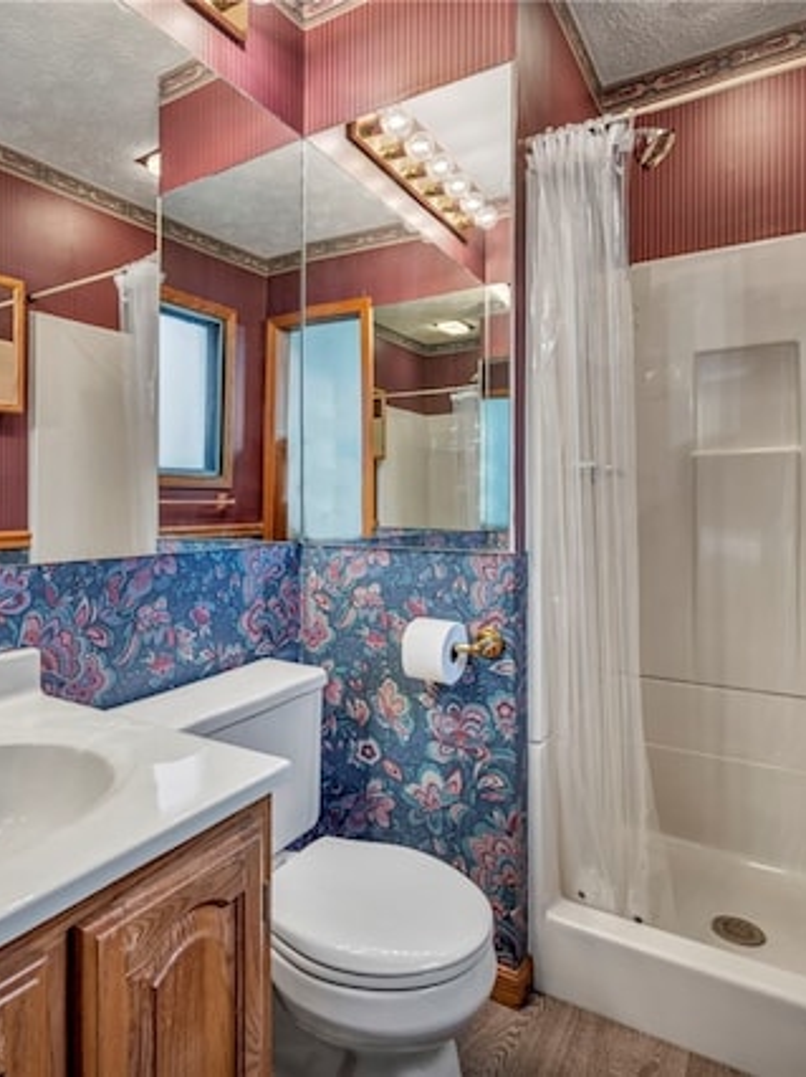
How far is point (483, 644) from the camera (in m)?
1.620
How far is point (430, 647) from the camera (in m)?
1.602
